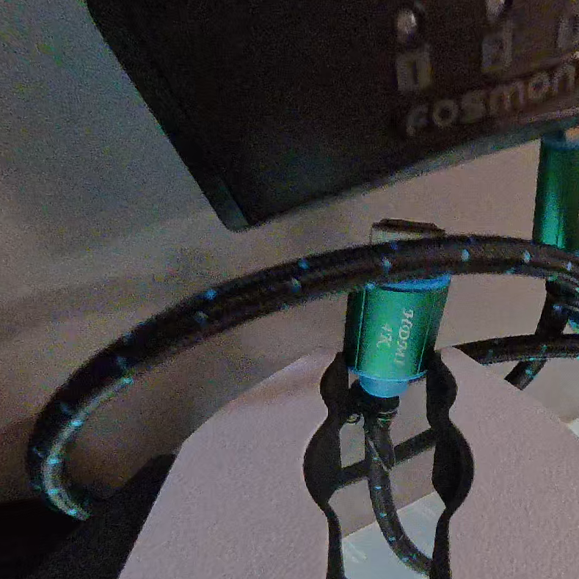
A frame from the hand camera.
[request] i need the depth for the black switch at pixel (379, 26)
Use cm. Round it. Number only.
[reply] 8
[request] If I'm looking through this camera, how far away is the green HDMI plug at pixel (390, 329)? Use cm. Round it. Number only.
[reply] 12
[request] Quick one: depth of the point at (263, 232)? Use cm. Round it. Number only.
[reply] 15
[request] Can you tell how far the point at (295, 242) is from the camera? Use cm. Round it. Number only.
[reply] 15
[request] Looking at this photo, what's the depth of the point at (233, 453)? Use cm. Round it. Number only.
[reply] 9
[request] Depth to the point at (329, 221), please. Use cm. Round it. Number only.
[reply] 16
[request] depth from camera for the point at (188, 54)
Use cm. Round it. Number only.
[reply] 8
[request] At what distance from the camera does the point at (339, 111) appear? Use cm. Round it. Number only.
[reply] 9
